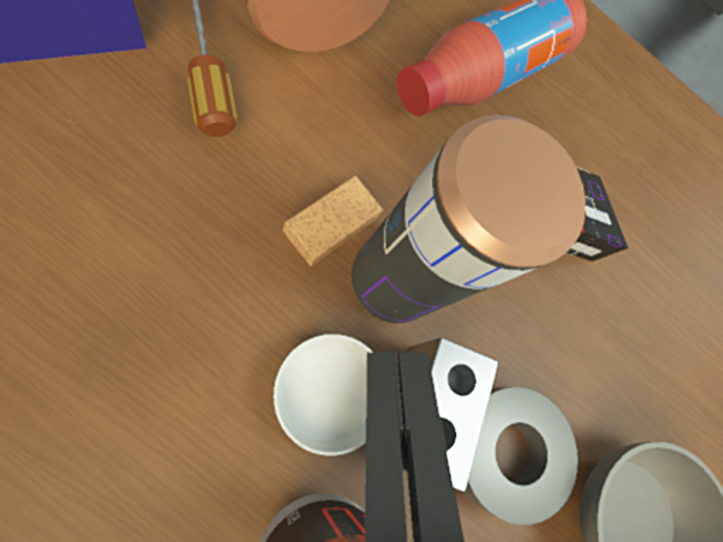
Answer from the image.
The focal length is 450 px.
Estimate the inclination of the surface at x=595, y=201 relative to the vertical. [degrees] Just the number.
65
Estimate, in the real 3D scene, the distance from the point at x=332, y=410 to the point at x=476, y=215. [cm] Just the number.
14.5
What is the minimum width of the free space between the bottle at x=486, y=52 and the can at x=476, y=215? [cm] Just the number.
7.6
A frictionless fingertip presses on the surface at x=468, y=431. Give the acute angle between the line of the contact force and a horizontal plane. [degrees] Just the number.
90
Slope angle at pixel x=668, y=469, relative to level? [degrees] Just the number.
60
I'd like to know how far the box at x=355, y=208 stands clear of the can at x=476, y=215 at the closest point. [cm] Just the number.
0.9
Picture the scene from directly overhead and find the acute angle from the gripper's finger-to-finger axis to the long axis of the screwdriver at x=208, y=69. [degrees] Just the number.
76
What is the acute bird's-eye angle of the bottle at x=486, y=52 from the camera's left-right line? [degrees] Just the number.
35
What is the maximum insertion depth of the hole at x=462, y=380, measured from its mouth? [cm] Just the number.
1.5
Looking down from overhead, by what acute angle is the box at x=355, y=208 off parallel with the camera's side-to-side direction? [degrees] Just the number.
40
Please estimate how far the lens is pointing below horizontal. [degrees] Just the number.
70
